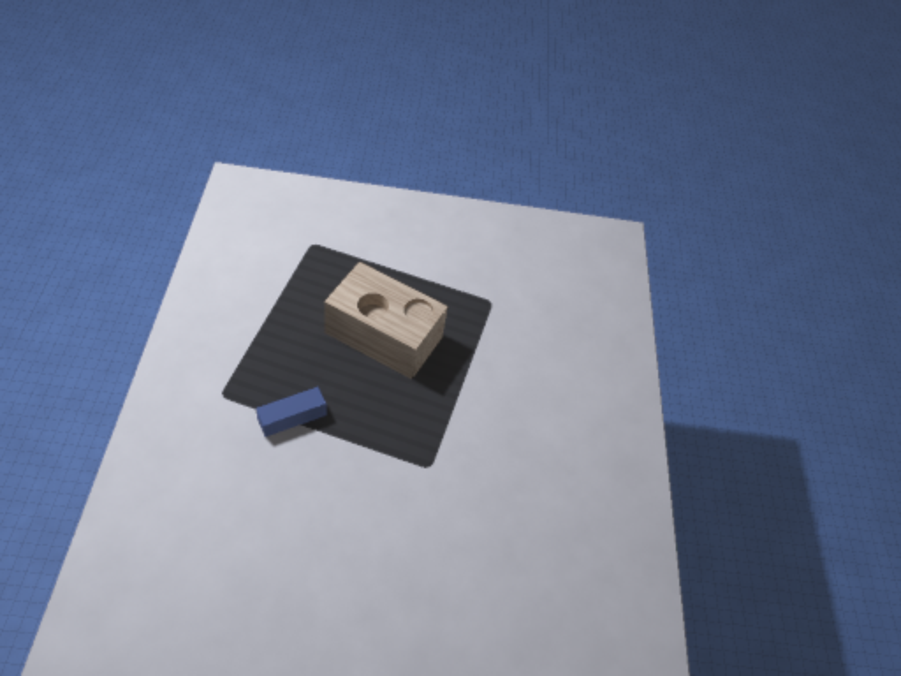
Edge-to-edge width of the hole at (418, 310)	4.0 cm
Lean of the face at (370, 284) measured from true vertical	89°
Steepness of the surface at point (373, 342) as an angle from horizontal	90°
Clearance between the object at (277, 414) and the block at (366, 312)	9.1 cm
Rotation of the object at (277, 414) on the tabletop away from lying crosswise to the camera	27°
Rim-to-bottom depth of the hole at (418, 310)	0.8 cm
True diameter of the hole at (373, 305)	4.2 cm
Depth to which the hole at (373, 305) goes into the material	2.4 cm
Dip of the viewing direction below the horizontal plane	53°
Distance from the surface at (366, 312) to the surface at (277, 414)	18.5 cm
